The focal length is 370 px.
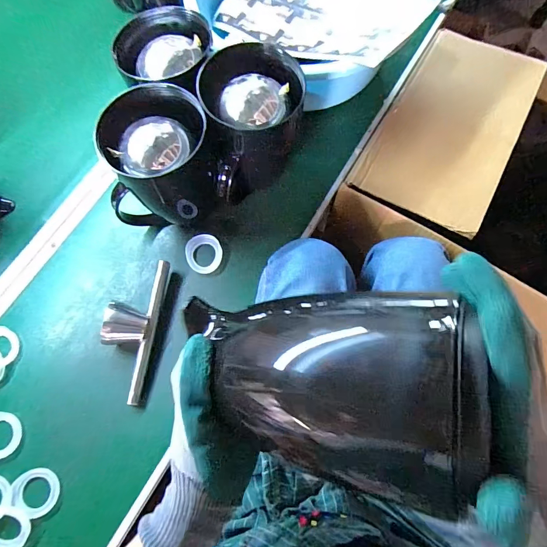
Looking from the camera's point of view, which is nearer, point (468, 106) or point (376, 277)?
point (376, 277)

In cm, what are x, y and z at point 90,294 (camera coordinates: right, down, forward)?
(-27.7, 3.1, 56.4)

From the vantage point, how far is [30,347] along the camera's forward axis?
55.1cm

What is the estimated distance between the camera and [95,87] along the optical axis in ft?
3.140

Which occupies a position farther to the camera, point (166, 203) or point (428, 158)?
point (428, 158)

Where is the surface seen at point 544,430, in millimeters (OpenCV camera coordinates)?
(147, 85, 201)

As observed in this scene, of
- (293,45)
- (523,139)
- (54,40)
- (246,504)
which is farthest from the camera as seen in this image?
(54,40)

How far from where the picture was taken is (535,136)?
0.709 metres

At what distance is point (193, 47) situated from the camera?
0.505 metres

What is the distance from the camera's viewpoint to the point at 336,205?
1.969 ft

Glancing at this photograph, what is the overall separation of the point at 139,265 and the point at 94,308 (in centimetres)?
9.0

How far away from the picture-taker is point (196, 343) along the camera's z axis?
25.9cm

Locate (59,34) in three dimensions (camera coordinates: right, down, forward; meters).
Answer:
(-0.521, -0.581, 0.904)

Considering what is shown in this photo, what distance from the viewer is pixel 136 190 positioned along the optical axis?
0.477 m

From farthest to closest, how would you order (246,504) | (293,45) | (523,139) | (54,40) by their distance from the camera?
1. (54,40)
2. (523,139)
3. (293,45)
4. (246,504)

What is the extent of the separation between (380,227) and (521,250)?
402 mm

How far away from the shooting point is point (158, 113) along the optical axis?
0.462m

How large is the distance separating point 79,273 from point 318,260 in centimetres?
37.6

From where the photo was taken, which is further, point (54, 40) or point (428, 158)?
point (54, 40)

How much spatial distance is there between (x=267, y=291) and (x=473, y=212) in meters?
0.338

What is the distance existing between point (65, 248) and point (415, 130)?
612 mm

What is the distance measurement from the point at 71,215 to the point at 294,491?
55.5 cm

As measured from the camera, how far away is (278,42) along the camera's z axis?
0.610m
